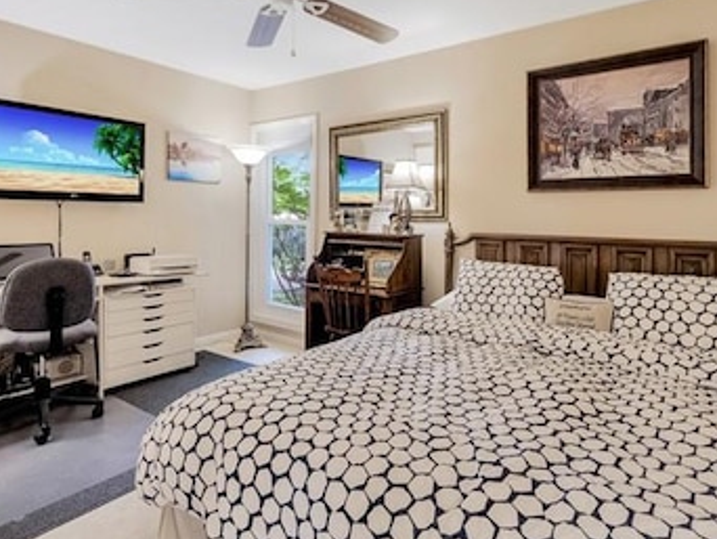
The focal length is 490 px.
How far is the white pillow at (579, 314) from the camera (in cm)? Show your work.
Edges: (545, 307), (612, 316)
True span ≈ 34.1 cm
Span in the image = √((612 − 545)² + (316 − 307)²) = 68 px
Distance = focal length × true span ÷ span in the image = 490 × 34.1 ÷ 68 = 245.7 cm
